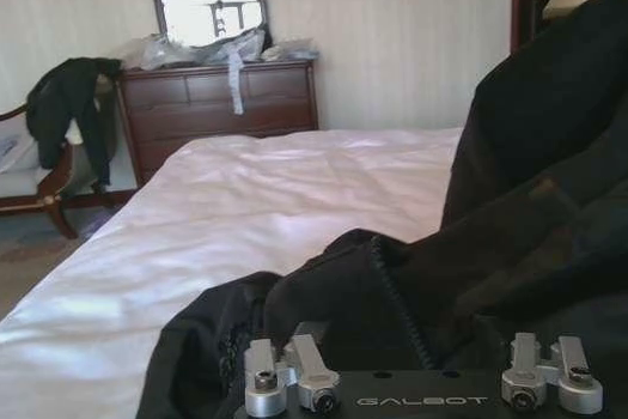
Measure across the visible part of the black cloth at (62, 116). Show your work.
Real span ≈ 38.7 cm
Edge pixels: (26, 113), (98, 120)
Apparent span = sqrt((98 - 26)^2 + (120 - 113)^2) = 72 px
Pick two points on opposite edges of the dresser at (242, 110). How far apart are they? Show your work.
Real span ≈ 114.8 cm
Edge pixels: (126, 130), (314, 98)
Apparent span = sqrt((314 - 126)^2 + (130 - 98)^2) = 191 px
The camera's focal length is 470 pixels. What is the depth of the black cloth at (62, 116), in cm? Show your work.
Distance = focal length * real span / apparent span = 470 * 38.7 / 72 = 252.6 cm
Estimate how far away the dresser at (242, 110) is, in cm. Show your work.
Distance = focal length * real span / apparent span = 470 * 114.8 / 191 = 282.5 cm
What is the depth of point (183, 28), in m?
3.065
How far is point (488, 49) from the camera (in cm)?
358.6
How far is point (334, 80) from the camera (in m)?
3.413
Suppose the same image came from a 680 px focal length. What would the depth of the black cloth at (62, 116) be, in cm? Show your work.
Distance = focal length * real span / apparent span = 680 * 38.7 / 72 = 365.5 cm
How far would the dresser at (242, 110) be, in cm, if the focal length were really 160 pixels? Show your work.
Distance = focal length * real span / apparent span = 160 * 114.8 / 191 = 96.2 cm
